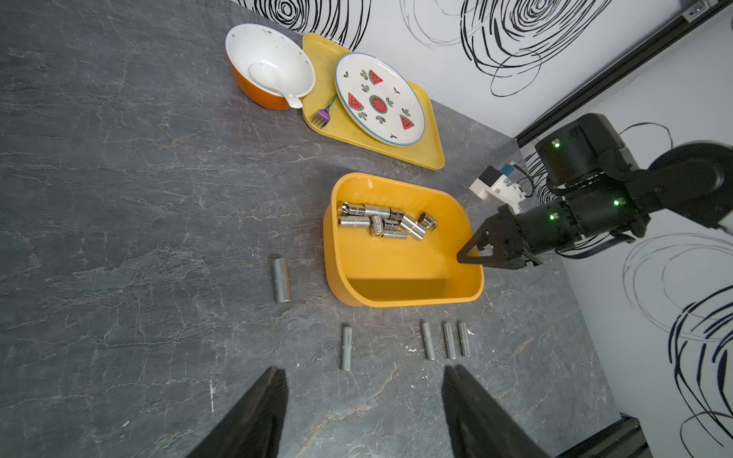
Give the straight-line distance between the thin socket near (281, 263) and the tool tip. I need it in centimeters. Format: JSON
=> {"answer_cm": 22.6}
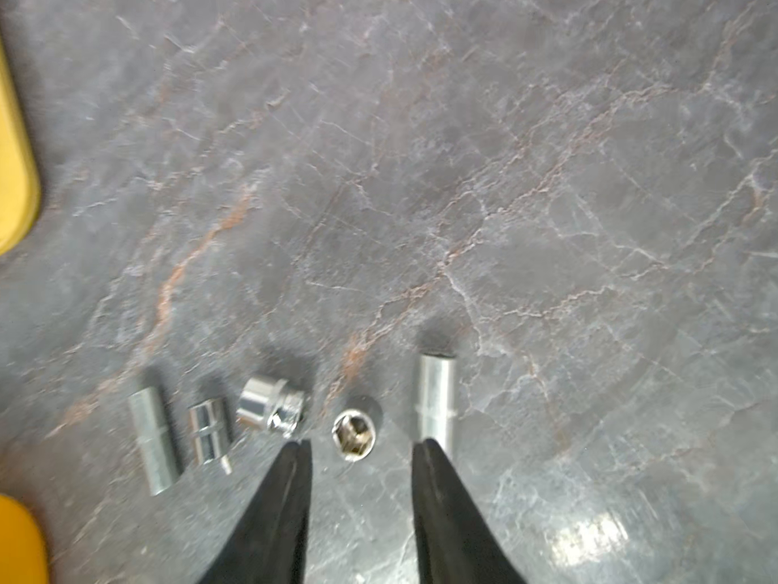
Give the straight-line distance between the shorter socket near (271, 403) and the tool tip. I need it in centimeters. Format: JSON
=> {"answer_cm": 9.2}
